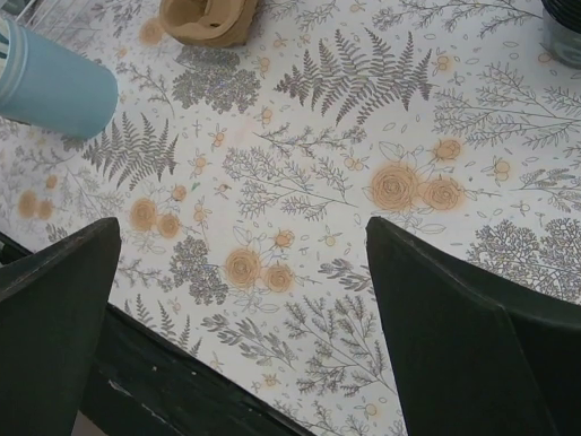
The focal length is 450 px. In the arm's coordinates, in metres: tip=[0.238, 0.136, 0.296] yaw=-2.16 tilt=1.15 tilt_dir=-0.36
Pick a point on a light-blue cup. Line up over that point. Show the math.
Light-blue cup: pixel (50, 88)
Spot straight below the gripper: (393, 254)
Error right in the picture ~ -0.345 m
Error up in the picture ~ 0.188 m
Picture right, in the arm's axes = (cos(yaw), sin(yaw)) = (cos(-2.16), sin(-2.16)) = (-0.556, -0.831)
Picture up, in the arm's axes = (-sin(yaw), cos(yaw)) = (0.831, -0.556)
Move = error right * picture right + error up * picture up = -0.345 * (-0.556, -0.831) + 0.188 * (0.831, -0.556) = (0.348, 0.182) m
New position = tip + move = (0.238, 0.136) + (0.348, 0.182) = (0.586, 0.318) m
Distance to move = sqrt(0.348**2 + 0.182**2) = 0.393 m
Lined up before moving (within 0.02 m)? 0.393 >= 0.02, so no
